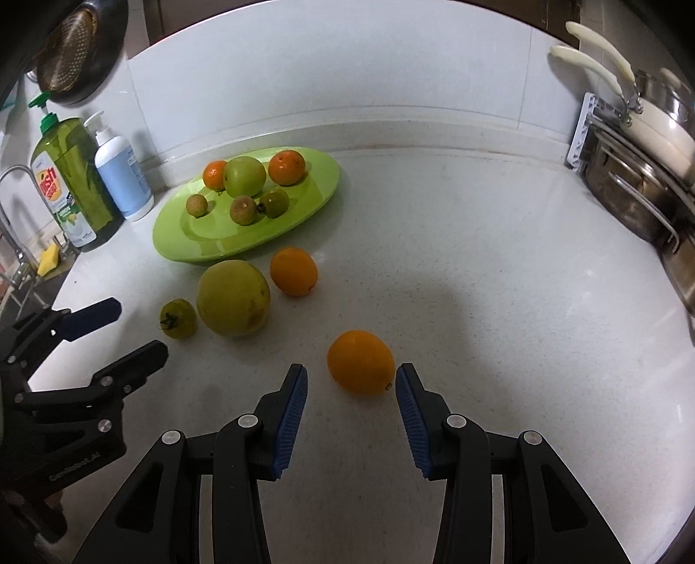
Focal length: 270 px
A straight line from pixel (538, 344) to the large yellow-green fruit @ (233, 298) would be 8.1 inches long.
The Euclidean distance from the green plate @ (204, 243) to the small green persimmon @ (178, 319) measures 3.7 inches.
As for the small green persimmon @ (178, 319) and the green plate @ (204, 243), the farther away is the green plate.
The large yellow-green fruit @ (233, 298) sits 5.7 inches from the camera.
